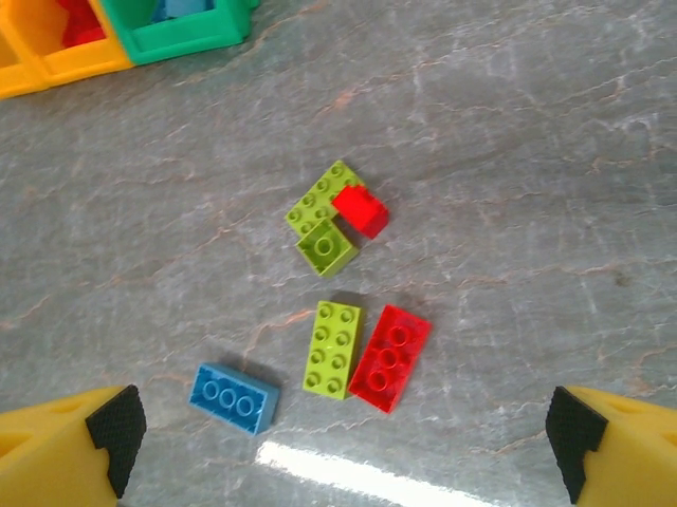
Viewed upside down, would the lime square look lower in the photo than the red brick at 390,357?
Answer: Yes
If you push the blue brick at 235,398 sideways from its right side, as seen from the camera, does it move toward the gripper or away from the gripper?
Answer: Away from the gripper
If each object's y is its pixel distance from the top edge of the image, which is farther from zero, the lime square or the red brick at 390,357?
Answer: The red brick
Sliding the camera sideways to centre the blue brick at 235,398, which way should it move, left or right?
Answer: Left
